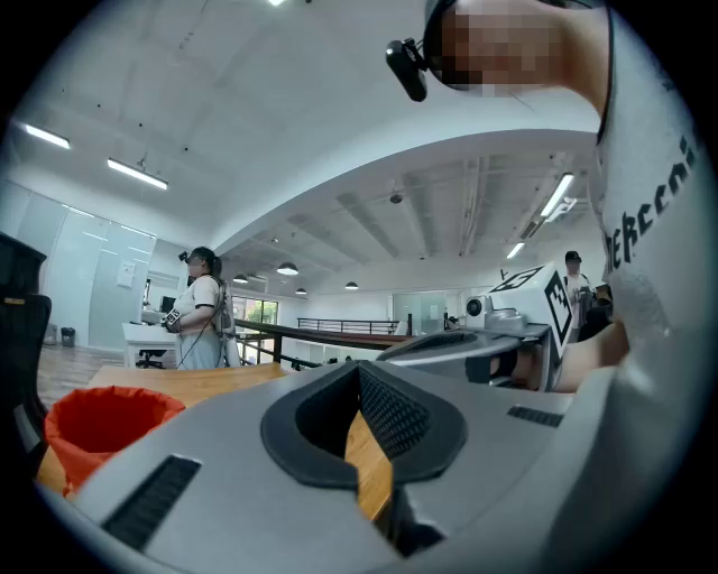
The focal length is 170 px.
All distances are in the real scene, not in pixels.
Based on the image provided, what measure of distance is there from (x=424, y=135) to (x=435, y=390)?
1404 mm

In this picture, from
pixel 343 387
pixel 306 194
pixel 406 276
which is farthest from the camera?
pixel 406 276

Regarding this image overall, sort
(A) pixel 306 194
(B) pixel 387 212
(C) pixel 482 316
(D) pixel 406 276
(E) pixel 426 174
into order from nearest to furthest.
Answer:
(C) pixel 482 316 < (A) pixel 306 194 < (E) pixel 426 174 < (B) pixel 387 212 < (D) pixel 406 276

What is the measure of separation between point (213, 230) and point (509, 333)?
14.362 ft

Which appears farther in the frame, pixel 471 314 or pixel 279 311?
pixel 279 311

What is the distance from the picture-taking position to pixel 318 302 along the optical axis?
599.8 centimetres

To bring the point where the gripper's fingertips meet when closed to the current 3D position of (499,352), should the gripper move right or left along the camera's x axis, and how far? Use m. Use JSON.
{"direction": "right", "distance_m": 0.092}

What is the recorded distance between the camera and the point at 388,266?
5.696 meters

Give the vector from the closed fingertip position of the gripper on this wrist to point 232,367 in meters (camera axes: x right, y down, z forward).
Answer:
(-0.737, 0.448, 0.687)

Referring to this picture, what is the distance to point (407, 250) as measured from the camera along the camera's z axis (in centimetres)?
492.2

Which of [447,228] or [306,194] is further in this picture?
[447,228]

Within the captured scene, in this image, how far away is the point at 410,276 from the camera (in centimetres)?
546.2

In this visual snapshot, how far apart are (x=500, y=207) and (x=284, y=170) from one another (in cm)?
418.1

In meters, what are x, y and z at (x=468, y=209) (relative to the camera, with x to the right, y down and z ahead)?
(2.364, -1.557, 3.058)

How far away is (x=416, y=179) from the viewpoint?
250.9 cm

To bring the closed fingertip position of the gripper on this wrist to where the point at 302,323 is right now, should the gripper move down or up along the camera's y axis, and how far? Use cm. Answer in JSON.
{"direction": "down", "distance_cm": 141.8}

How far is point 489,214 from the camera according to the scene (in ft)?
10.374

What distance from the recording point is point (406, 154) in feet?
3.204

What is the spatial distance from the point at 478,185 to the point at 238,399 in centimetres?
373.6

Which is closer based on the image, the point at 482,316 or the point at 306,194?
the point at 482,316

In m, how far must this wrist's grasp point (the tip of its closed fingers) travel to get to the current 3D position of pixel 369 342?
0.792

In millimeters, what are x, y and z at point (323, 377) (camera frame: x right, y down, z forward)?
(-18, 52, 84)

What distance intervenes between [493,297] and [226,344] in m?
1.347

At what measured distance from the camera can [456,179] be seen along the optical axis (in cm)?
241.3

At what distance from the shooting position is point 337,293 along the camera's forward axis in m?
5.963

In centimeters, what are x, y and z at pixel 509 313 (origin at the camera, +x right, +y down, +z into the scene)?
(12.9, 2.7, 11.3)

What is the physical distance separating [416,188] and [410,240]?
5.840 ft
